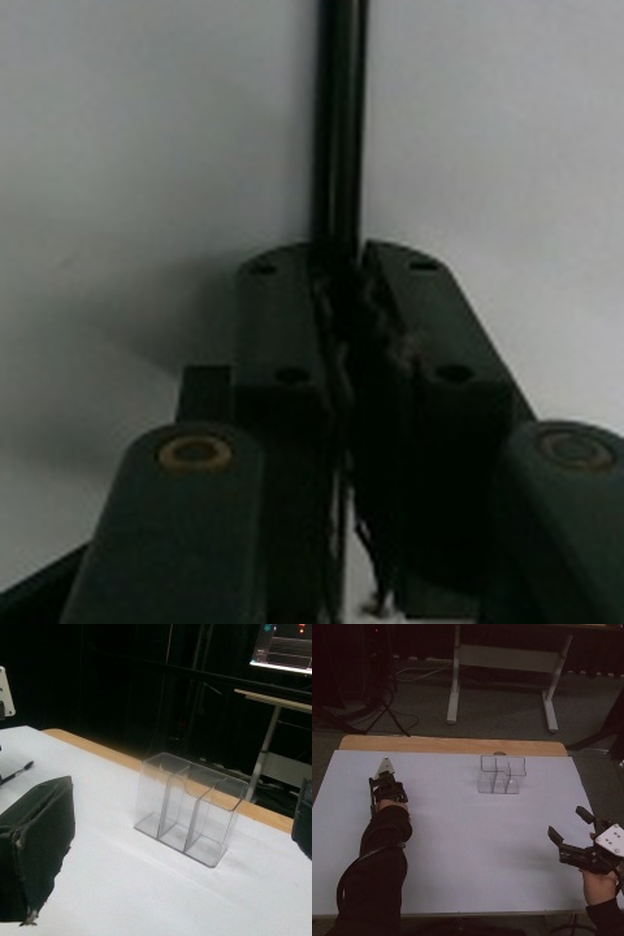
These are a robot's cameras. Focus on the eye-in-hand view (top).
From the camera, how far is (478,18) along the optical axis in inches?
4.08

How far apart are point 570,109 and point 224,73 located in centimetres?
4.4

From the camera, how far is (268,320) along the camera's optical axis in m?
0.08

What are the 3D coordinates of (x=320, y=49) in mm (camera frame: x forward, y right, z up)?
(100, 1, 30)

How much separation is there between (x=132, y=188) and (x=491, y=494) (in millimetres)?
53

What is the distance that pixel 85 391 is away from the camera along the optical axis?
0.10 m

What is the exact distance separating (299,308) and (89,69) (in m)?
0.04

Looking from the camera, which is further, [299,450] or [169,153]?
[169,153]

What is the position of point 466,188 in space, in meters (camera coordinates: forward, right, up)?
(0.109, 0.019, 0.015)

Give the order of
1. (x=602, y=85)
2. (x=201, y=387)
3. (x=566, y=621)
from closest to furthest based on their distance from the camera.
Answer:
(x=566, y=621) → (x=201, y=387) → (x=602, y=85)

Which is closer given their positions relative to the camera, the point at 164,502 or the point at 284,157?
the point at 164,502

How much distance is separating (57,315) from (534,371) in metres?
0.06

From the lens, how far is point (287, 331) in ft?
0.26

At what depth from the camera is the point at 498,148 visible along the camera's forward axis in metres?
0.11

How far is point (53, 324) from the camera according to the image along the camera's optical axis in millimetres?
100

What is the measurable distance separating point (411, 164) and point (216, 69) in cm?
2.6

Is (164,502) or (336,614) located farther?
(336,614)

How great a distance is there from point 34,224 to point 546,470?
0.06 meters

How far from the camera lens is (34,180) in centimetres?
9.6

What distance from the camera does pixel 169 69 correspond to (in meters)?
0.10

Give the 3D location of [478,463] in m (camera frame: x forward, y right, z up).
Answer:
(0.075, 0.014, -0.013)

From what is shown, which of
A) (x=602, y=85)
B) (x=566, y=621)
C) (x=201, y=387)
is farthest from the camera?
(x=602, y=85)

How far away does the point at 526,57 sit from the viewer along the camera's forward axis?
106mm
